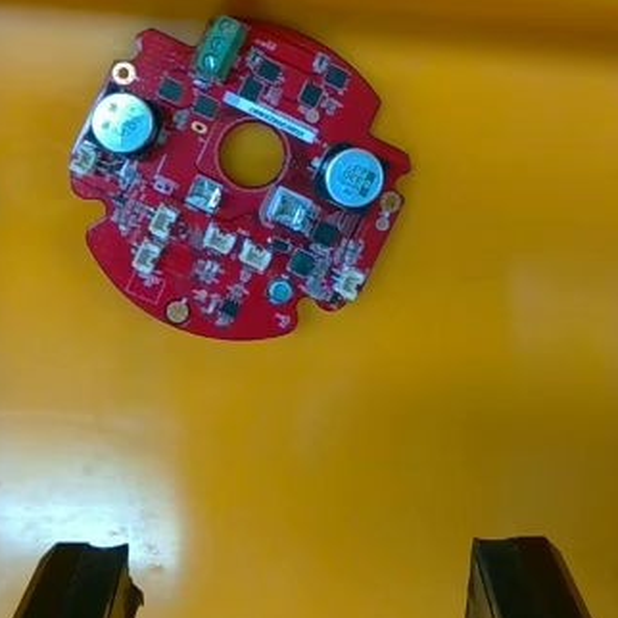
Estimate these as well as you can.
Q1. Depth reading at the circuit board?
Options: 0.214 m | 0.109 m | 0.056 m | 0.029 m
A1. 0.214 m

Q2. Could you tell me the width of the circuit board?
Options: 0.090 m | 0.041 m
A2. 0.090 m

